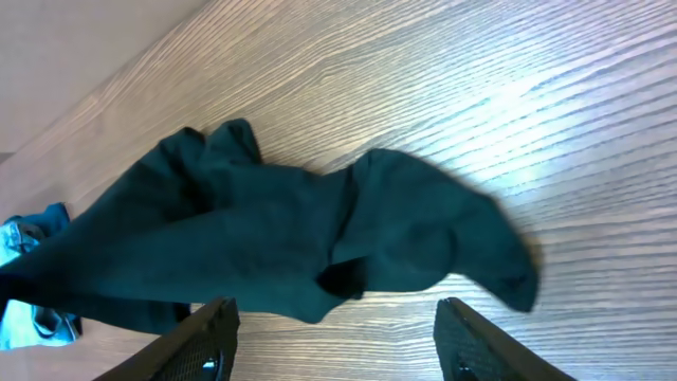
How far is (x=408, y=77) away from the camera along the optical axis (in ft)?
1.09

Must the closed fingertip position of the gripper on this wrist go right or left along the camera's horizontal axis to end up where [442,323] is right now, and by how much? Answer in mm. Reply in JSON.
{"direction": "right", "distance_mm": 29}

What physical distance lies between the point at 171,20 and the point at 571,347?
601mm

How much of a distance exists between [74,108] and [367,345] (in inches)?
26.96

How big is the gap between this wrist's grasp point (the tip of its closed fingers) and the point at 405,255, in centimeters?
23.6

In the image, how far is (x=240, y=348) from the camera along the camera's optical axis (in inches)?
18.46

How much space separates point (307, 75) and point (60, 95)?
50.5 cm

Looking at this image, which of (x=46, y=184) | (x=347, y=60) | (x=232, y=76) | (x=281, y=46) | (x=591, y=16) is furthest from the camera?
(x=46, y=184)

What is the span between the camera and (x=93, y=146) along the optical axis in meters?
0.63

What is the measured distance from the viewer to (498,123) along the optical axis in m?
0.30

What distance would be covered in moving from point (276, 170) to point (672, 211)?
34.2 centimetres

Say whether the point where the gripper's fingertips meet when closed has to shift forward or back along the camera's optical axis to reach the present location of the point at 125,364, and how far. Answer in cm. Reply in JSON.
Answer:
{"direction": "back", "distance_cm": 3.7}

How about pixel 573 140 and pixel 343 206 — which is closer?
pixel 573 140

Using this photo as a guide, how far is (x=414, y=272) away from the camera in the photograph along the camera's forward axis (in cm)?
32.1

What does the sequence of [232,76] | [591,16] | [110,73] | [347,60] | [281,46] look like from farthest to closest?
1. [110,73]
2. [232,76]
3. [281,46]
4. [347,60]
5. [591,16]

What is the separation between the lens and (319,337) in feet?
1.32

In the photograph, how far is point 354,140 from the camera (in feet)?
1.20

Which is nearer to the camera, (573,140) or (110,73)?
(573,140)

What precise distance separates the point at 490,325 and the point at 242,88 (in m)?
0.43

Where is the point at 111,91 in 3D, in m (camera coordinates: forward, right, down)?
(0.586, -0.386, -0.167)

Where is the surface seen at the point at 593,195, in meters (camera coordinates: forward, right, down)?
(0.266, 0.202, 0.005)

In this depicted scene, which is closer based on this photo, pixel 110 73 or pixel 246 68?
pixel 246 68

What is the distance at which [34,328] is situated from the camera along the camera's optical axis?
61.5cm

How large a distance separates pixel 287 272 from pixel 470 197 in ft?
0.61

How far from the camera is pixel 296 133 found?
1.320 ft

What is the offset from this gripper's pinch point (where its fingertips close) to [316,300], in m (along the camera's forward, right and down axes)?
(0.247, -0.019, 0.076)

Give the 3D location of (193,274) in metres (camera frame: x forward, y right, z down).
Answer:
(0.314, -0.131, 0.079)
